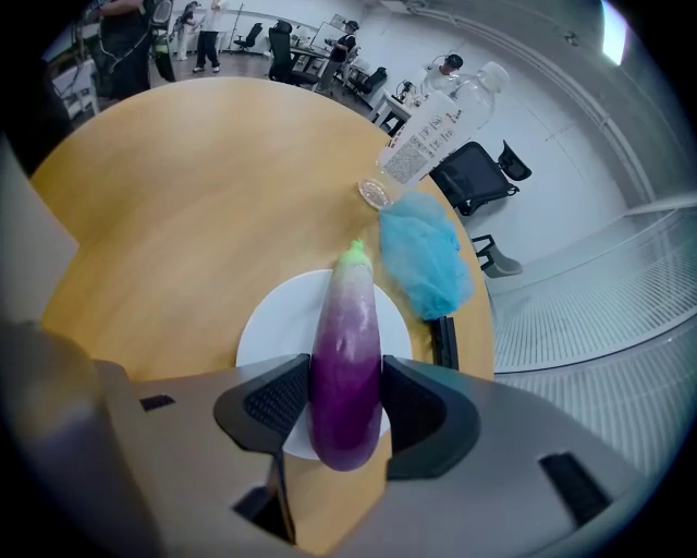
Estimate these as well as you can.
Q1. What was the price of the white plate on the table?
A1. The price of the plate cannot be determined from the photo.

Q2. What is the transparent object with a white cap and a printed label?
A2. A plastic bottle

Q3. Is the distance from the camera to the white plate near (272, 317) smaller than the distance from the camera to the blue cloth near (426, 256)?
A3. yes

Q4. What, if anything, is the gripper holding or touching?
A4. The gripper is holding a purple eggplant between its two jaws.

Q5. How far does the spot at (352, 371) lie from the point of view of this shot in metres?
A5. 0.081 m

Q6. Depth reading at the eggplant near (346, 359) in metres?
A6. 0.083 m

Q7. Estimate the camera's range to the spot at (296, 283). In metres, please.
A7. 0.129 m

